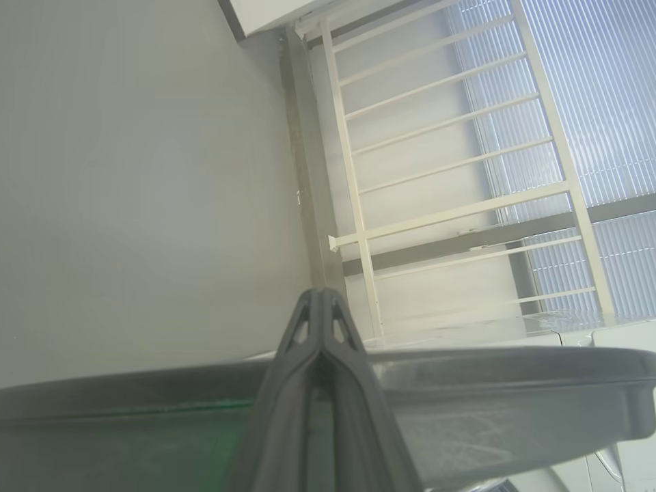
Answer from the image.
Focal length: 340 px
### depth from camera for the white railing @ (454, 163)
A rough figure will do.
1133mm

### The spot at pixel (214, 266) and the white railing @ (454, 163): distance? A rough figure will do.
847mm

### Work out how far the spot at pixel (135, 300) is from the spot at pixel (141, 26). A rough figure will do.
643mm

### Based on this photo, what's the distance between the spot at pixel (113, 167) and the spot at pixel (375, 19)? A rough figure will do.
1115mm

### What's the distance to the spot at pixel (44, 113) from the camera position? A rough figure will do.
519mm

